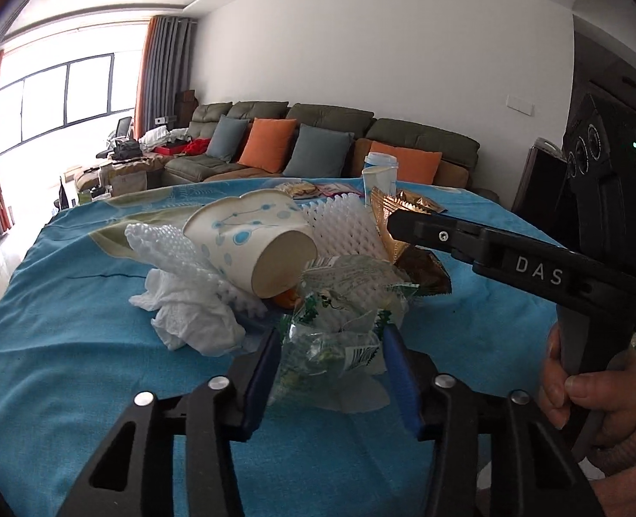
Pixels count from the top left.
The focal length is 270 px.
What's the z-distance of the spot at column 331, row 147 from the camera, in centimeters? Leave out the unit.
150.1
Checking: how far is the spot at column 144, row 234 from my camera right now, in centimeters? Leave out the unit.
14.4
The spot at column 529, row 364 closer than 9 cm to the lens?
No
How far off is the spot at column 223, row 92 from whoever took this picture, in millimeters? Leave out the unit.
2493
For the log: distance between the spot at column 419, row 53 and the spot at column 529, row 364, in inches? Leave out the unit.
75.9
